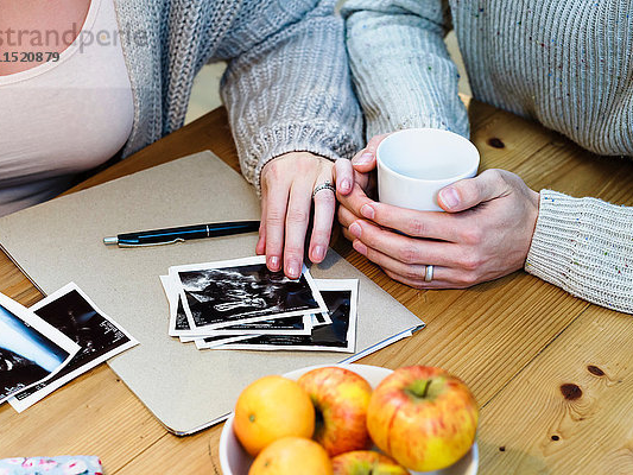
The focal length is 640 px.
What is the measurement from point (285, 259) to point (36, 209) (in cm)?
36

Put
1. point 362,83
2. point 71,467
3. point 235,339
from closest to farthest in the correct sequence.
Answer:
1. point 71,467
2. point 235,339
3. point 362,83

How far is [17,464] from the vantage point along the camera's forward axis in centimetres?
56

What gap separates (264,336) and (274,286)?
0.26ft

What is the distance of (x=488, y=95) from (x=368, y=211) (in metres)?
0.48

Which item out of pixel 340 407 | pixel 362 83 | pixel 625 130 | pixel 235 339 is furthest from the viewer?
pixel 362 83

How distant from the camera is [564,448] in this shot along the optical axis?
0.60 meters

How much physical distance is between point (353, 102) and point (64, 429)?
67 centimetres

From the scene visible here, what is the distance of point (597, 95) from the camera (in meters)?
0.93

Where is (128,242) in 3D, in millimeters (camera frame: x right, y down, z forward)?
(-236, 7, 811)

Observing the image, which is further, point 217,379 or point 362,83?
point 362,83

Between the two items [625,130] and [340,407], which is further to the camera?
[625,130]

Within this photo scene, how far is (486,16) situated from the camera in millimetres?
1020

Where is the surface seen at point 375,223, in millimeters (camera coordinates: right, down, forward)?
(75, -17, 807)

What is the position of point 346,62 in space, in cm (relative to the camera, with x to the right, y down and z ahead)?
(5, -30, 111)

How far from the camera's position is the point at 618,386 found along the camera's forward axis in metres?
0.66

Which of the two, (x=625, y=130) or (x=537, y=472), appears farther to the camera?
(x=625, y=130)

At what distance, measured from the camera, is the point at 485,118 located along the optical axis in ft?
3.61

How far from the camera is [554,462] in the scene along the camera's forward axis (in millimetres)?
588

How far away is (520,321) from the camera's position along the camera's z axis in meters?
0.74

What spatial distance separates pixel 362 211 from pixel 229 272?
7.0 inches

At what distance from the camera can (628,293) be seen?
0.75 metres

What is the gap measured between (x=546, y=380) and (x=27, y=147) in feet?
2.36
